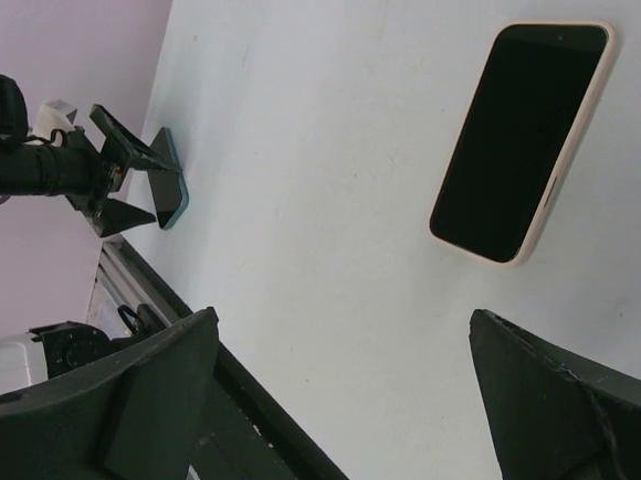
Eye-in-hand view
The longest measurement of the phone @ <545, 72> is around 15cm.
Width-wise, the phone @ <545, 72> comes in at 7cm.
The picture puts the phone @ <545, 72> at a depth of 26cm.
